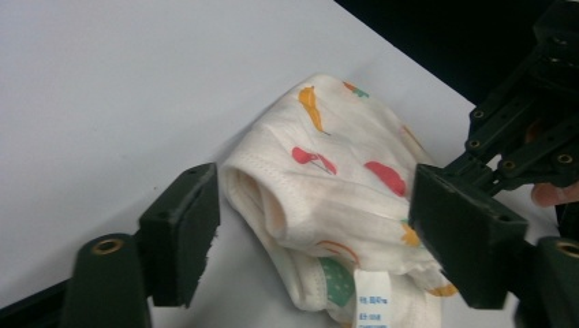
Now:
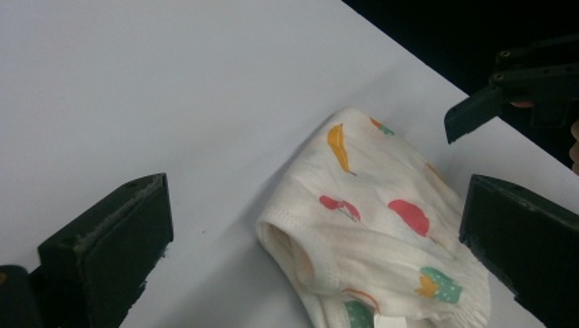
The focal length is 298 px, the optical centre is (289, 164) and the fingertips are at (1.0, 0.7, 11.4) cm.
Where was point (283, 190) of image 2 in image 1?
[252, 136]
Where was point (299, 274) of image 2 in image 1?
[269, 226]
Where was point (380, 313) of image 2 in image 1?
[360, 268]
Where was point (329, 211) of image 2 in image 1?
[303, 160]
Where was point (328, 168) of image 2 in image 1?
[301, 123]
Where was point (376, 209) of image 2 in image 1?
[352, 167]
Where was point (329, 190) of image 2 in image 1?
[302, 144]
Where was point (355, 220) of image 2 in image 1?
[331, 174]
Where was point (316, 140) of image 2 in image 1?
[286, 97]
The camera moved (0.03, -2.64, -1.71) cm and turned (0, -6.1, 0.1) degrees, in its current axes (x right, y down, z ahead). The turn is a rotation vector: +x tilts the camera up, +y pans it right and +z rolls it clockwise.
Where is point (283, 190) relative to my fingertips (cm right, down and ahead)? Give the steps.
In image 1: (252, 136)
Lens distortion: small
With the camera's turn undone = (252, 136) rotated by (0, 6.1, -0.1) degrees = (284, 136)
Parallax in y = 136 - 190 = -54 px
Pixels from centre = 136 - 164 = -28 px
Depth = (focal length * move down - pixels from centre * move ahead) / parallax = (298 * (-2.64) - (-28) * (-1.71)) / (-54) = (-786.72 - 47.88) / (-54) = -834.6 / (-54) = 15.5 cm
Right of the camera = (x - centre x) * depth / focal length = (283 - 289) * 15.5 / 298 = -0.3 cm
Down from the camera = (y - centre y) * depth / focal length = (190 - 164) * 15.5 / 298 = 1.4 cm
Offset = (right, down, depth) - fingertips = (-0.3, 1.4, 15.5) - (1.0, 0.7, 11.4) = (-1.3, 0.7, 4.1) cm
Between the fingers? no
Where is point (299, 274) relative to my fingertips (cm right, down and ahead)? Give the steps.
In image 1: (269, 226)
Lens distortion: small
With the camera's turn undone = (269, 226) rotated by (0, 6.1, -0.1) degrees = (301, 226)
Parallax in y = 226 - 274 = -48 px
Pixels from centre = 226 - 164 = 62 px
Depth = (focal length * move down - pixels from centre * move ahead) / parallax = (298 * (-2.64) - 62 * (-1.71)) / (-48) = (-786.72 - (-106.02)) / (-48) = -680.7 / (-48) = 14.2 cm
Right of the camera = (x - centre x) * depth / focal length = (299 - 289) * 14.2 / 298 = 0.5 cm
Down from the camera = (y - centre y) * depth / focal length = (274 - 164) * 14.2 / 298 = 5.2 cm
Offset = (right, down, depth) - fingertips = (0.5, 5.2, 14.2) - (1.0, 0.7, 11.4) = (-0.5, 4.5, 2.8) cm
Between the fingers? no
